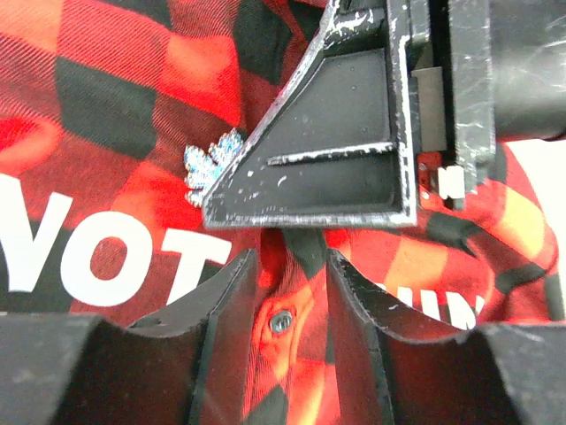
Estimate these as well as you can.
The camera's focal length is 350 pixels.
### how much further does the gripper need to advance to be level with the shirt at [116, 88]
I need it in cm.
~4.8 cm

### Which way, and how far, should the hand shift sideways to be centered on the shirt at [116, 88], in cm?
left: 7.2 cm

